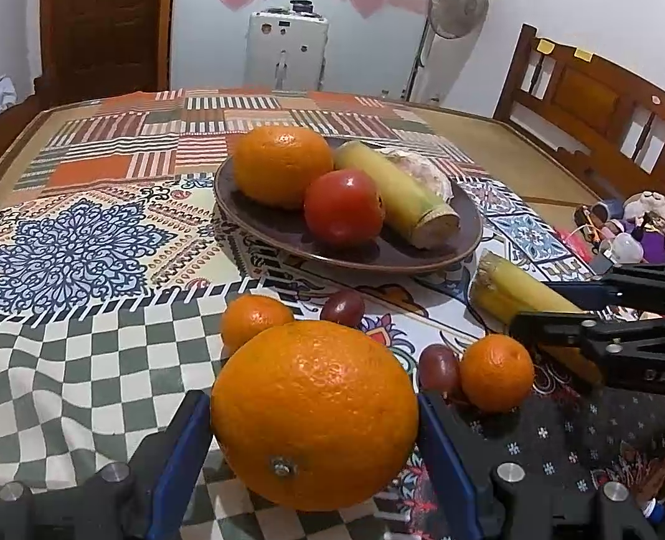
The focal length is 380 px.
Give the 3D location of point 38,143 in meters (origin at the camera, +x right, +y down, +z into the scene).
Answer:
(-0.757, -0.351, 0.741)

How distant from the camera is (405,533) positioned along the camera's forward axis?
0.385 ft

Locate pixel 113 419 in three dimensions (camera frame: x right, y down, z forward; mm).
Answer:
(-93, 62, 134)

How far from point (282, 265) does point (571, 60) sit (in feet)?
5.32

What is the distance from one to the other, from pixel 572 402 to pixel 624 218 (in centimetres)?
107.0

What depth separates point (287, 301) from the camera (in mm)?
208

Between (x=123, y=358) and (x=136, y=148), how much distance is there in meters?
0.75

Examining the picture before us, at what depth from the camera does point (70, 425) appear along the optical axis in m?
0.12

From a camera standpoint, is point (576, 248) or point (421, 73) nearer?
point (576, 248)

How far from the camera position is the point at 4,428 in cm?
11.0

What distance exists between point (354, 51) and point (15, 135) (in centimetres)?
180.5

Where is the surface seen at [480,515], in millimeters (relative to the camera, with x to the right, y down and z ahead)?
(31, 50, 63)

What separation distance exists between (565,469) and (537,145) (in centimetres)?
164.6

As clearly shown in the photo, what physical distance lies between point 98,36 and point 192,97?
64.93 inches

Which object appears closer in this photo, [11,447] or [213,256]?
[11,447]

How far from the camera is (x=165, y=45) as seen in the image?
1593mm

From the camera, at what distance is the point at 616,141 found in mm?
1068

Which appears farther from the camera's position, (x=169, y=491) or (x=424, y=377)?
(x=424, y=377)

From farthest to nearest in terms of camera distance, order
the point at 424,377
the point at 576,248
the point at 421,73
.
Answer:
the point at 421,73 > the point at 576,248 > the point at 424,377

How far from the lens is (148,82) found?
2.15 meters

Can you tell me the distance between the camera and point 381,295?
0.729ft

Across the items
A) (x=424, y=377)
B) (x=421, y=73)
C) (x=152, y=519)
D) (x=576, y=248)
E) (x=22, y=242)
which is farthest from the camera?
(x=421, y=73)

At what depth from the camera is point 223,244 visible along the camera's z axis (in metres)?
0.24
